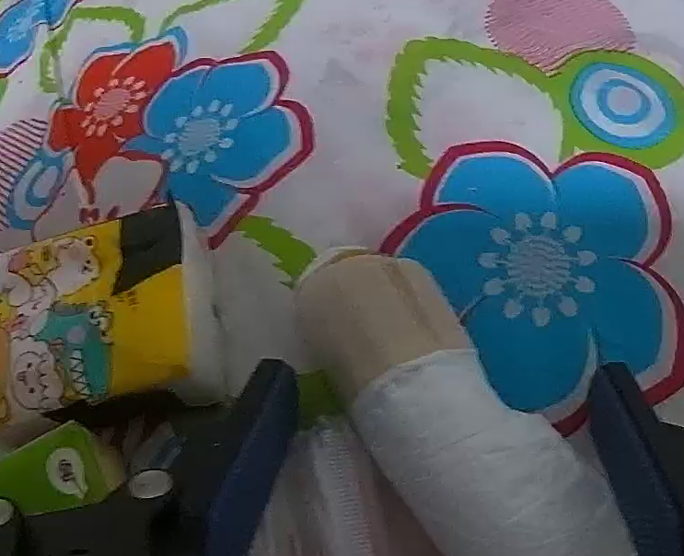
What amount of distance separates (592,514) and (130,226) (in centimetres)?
12.1

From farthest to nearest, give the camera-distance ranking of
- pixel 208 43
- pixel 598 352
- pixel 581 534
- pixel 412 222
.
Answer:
1. pixel 208 43
2. pixel 412 222
3. pixel 598 352
4. pixel 581 534

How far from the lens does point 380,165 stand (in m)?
0.16

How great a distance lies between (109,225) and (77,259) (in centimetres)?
1.2

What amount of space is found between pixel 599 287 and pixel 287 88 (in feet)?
0.38

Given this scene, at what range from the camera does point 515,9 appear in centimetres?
18.0

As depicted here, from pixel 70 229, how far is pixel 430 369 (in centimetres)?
12.6

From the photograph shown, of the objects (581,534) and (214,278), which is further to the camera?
(214,278)

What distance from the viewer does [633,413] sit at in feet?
0.29

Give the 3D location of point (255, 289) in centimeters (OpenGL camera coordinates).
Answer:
(-2.2, -0.3, -14.6)

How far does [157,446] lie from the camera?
0.13 m

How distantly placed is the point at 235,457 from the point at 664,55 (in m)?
0.18

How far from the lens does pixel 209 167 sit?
0.555 ft

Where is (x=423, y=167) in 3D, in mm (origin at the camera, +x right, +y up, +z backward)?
(22, 30, -154)

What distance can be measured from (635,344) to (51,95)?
0.23m

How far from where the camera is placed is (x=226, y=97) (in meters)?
0.18

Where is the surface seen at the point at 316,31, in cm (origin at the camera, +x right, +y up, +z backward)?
(-1.2, 8.8, -19.2)

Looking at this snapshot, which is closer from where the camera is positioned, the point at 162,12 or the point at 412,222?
the point at 412,222

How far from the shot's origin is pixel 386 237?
146mm

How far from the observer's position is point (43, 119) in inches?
7.94

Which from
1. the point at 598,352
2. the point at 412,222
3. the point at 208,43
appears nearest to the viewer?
the point at 598,352

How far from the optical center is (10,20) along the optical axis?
0.26 metres

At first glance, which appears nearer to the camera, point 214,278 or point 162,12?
point 214,278
